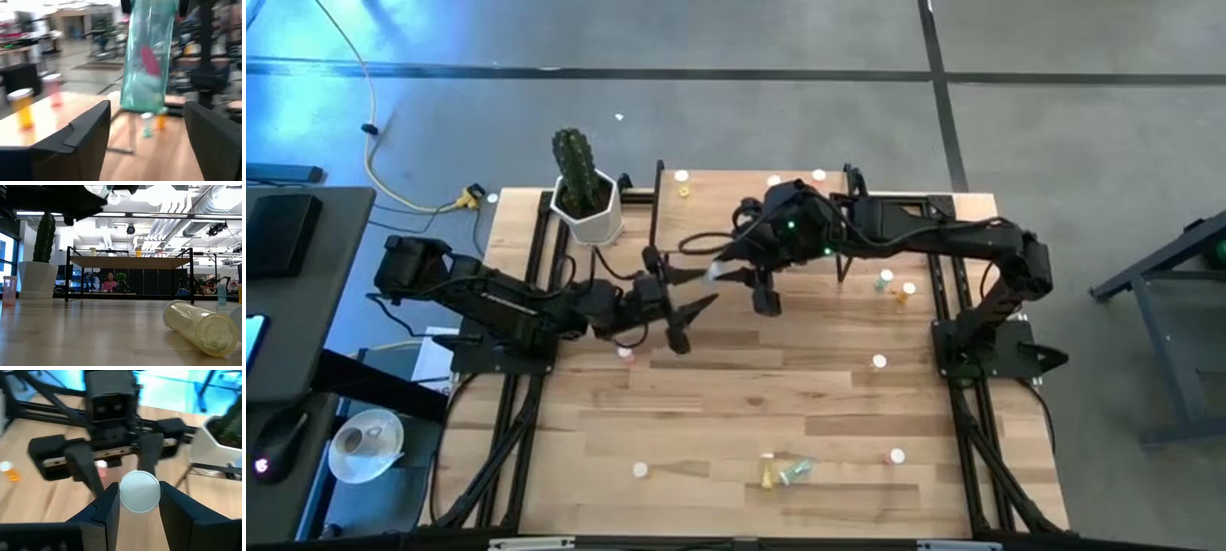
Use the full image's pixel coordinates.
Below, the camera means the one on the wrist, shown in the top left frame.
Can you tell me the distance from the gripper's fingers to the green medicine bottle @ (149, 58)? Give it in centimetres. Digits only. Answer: 3.0
